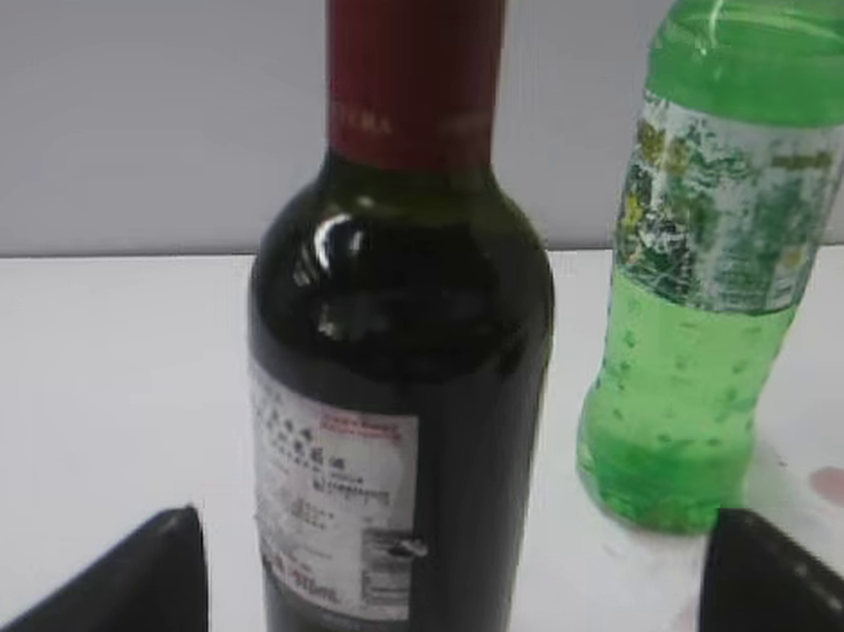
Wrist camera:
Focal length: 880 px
Can you tell me the distance from the gripper's fingers to the wine bottle at pixel 397,383? Roughly is fine. Answer: 4 cm
